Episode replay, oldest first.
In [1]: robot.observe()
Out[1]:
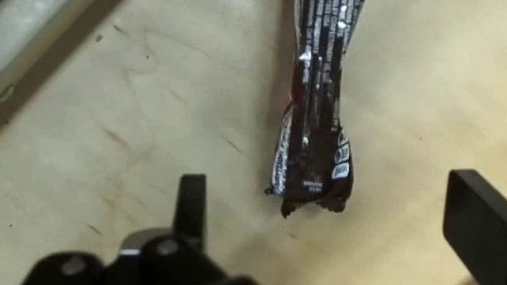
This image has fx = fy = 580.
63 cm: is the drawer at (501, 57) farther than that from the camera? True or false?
false

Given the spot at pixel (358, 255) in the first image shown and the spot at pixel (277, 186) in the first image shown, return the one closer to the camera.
spot at pixel (277, 186) in the first image shown

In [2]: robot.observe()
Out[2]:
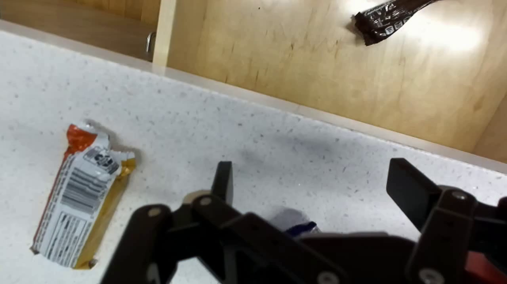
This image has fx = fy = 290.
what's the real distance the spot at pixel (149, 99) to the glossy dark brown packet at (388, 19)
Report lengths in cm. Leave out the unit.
23.4

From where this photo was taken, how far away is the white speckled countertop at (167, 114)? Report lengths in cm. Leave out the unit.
19.9

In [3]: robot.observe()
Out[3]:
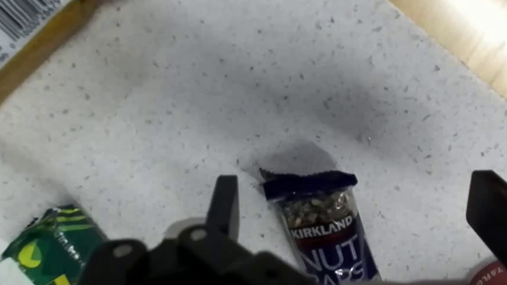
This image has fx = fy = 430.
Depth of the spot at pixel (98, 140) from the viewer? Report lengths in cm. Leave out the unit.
21.9

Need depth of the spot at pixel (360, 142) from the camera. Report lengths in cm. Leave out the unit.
20.0

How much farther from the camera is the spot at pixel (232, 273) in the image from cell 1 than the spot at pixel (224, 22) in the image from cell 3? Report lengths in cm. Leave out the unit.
8.5

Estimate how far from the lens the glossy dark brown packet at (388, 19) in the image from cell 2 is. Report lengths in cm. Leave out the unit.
28.0

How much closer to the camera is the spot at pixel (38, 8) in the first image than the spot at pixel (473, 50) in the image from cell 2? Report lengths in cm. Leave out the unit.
16.4

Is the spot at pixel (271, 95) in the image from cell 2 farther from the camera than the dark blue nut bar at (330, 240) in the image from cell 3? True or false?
true

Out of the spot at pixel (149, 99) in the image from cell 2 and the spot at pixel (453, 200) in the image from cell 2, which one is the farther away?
spot at pixel (149, 99) in the image from cell 2

